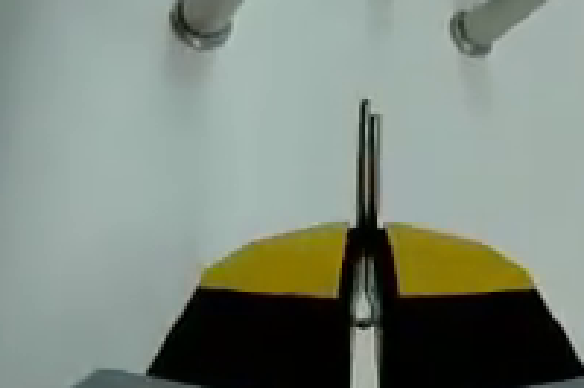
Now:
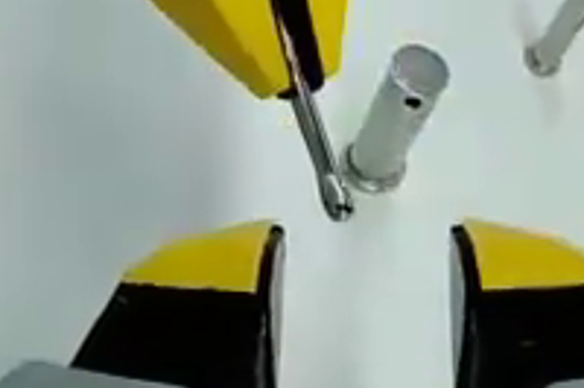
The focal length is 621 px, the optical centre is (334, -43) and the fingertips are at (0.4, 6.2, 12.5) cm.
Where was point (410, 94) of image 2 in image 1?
out of view
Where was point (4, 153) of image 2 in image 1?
out of view
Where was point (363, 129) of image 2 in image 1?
out of view
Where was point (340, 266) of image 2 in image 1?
[154, 111]
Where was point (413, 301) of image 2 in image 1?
[216, 158]
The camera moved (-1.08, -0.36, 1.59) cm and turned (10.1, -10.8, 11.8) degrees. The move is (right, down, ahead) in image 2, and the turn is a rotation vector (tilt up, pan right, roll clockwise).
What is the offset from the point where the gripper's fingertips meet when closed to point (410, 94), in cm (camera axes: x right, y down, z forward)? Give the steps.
Match in image 1: out of view, so can't triangulate
Depth ~ 18.1 cm
Right of the camera = (x - centre x) * depth / focal length = (410 - 334) * 18.1 / 621 = 2.2 cm
Down from the camera = (y - centre y) * depth / focal length = (94 - (-43)) * 18.1 / 621 = 4.0 cm
Offset = (right, down, depth) - fingertips = (2.2, 4.0, 18.1) - (0.4, 6.2, 12.5) = (1.8, -2.2, 5.6) cm
Would the fingertips close on that exact spot? no
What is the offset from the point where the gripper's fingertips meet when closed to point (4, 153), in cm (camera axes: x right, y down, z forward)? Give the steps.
Match in image 1: out of view, so can't triangulate
Depth ~ 19.8 cm
Right of the camera ~ -12.2 cm
Down from the camera ~ 7.3 cm
Offset = (right, down, depth) - fingertips = (-12.2, 7.3, 19.8) - (0.4, 6.2, 12.5) = (-12.6, 1.1, 7.3) cm
Would the fingertips close on that exact spot? no
